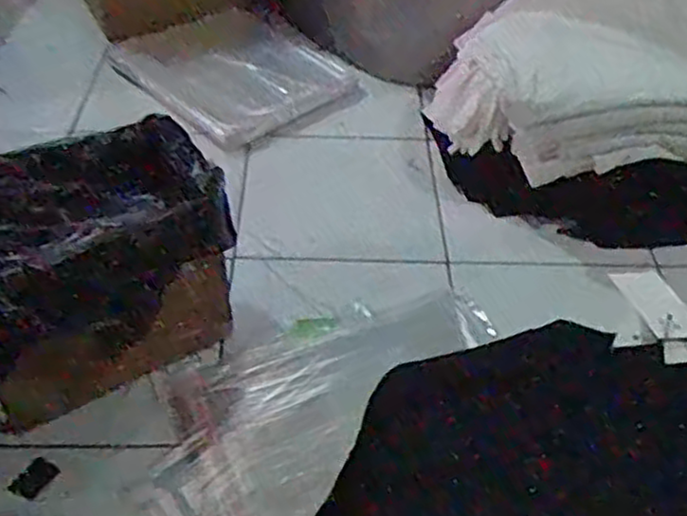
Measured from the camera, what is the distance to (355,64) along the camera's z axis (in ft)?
4.37

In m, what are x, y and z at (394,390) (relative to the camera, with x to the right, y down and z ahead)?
(0.037, 0.096, 0.546)

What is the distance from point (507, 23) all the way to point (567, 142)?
0.19 meters

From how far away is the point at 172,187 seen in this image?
0.80m

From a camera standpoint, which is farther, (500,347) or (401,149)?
(401,149)

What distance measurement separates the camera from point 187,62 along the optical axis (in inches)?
49.92

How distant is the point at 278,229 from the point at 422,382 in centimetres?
59.0

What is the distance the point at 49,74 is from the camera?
46.83 inches

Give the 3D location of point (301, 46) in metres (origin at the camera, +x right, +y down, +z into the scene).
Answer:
(-0.070, -0.356, 1.267)

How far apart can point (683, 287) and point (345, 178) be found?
1.694ft

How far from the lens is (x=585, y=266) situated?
1.03 meters

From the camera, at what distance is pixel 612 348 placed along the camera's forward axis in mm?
522

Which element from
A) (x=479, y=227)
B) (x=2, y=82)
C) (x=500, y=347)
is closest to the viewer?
(x=500, y=347)

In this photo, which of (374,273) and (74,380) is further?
(374,273)

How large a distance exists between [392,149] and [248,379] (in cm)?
52.2

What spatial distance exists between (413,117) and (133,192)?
57.3cm

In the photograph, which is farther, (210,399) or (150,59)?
(150,59)

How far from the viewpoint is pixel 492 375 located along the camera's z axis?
53.7cm

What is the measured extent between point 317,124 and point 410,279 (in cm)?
35.3

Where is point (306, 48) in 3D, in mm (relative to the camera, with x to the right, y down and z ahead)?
(-63, -354, 1273)

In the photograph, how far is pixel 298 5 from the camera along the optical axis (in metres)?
1.18

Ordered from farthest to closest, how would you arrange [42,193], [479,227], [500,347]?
[479,227] → [42,193] → [500,347]

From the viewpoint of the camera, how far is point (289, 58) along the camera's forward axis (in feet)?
4.20
